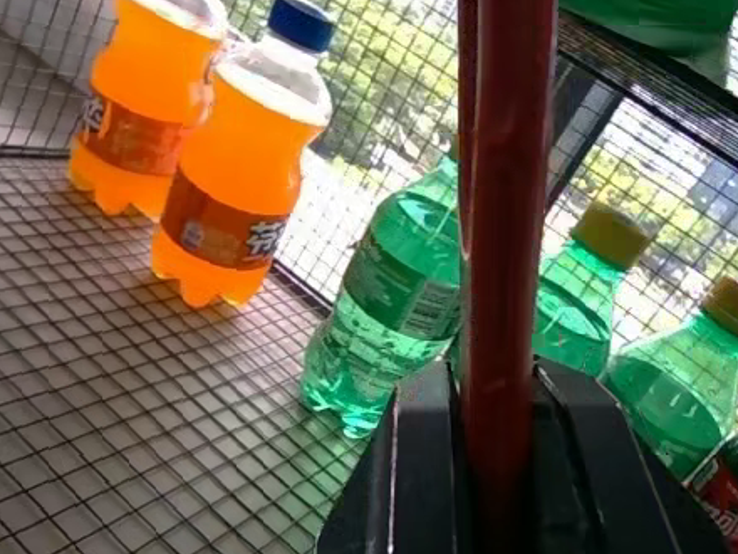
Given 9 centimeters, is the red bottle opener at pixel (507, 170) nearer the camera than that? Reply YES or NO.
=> YES
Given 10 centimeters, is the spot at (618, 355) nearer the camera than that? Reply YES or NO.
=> NO
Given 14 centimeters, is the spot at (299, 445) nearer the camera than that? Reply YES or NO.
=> NO
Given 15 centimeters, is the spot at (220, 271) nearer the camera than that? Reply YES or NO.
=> NO
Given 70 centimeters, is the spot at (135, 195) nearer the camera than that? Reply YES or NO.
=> YES
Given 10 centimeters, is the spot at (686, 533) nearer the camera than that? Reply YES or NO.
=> YES
